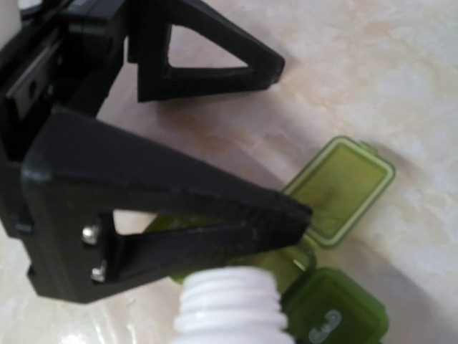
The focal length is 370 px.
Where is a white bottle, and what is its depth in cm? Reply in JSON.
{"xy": [230, 304], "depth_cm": 8.1}
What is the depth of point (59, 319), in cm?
15.9
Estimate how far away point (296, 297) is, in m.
0.108
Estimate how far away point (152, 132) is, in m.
0.197
